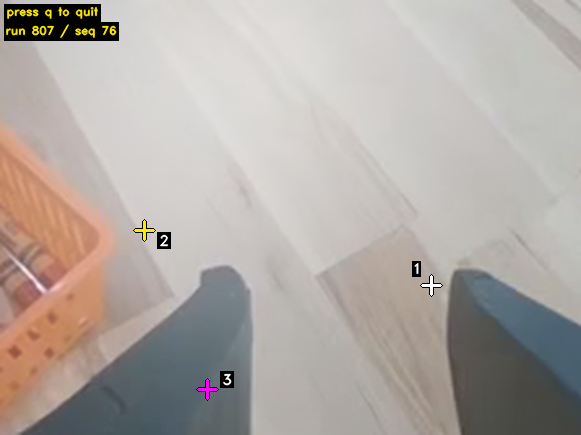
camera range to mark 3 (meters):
0.073
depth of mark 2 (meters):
0.305
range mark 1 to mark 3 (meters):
0.223
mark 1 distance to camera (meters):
0.289
